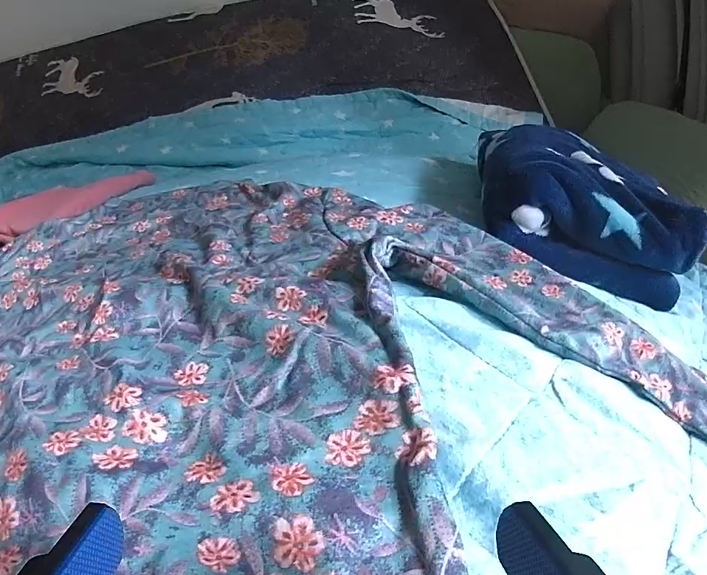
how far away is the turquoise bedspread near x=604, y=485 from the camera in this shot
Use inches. 6.5
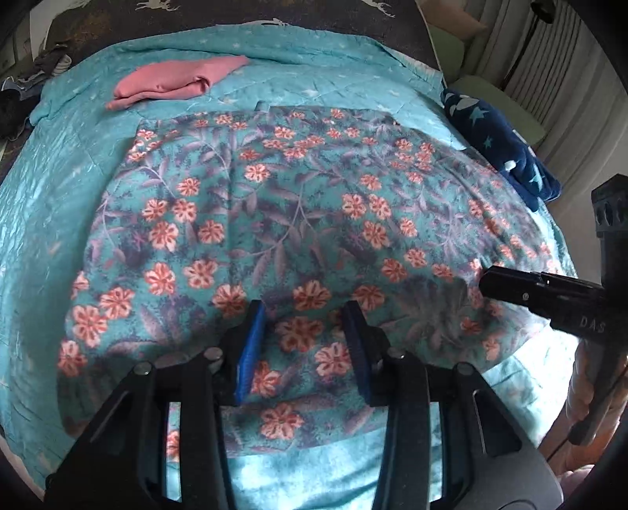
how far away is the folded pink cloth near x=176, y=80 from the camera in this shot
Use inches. 9.8
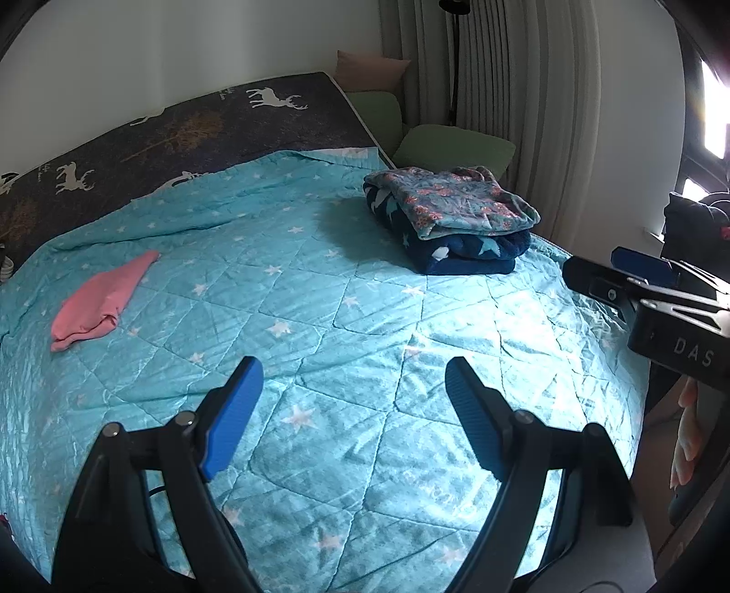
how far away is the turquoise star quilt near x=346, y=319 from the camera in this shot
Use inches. 12.6
